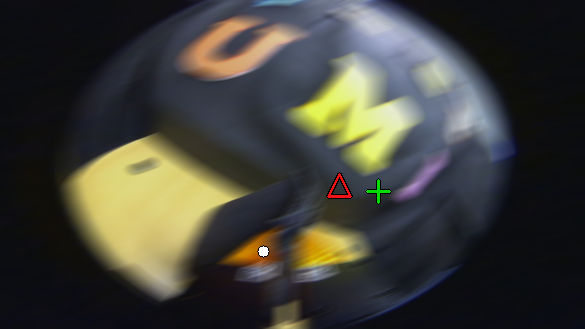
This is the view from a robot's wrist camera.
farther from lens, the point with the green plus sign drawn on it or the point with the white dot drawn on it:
point with the green plus sign drawn on it
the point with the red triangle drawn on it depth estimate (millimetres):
439
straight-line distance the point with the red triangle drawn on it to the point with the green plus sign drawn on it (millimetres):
141
